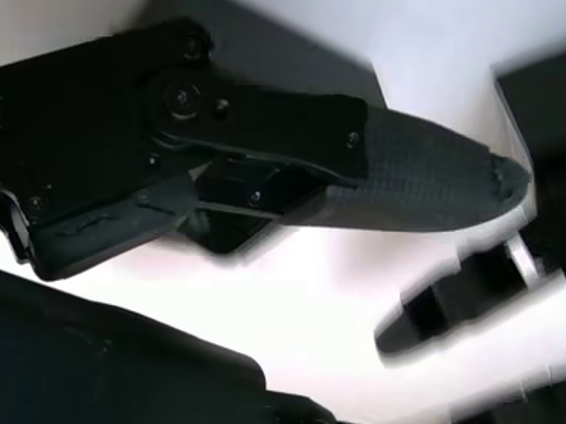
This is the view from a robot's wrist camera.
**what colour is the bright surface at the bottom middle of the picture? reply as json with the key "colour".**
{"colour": "white"}

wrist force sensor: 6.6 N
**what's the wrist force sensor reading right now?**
it reads 6.6 N

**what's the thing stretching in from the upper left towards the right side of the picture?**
it's a robot gripper finger with its linkage.

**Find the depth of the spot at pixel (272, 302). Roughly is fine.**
41 centimeters.

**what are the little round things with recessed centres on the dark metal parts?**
they look like screws or bolts holding the parts together.

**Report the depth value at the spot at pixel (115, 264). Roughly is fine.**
33 centimeters.

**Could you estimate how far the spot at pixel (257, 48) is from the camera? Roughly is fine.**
19 centimeters.

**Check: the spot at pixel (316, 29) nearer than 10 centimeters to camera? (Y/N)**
N.

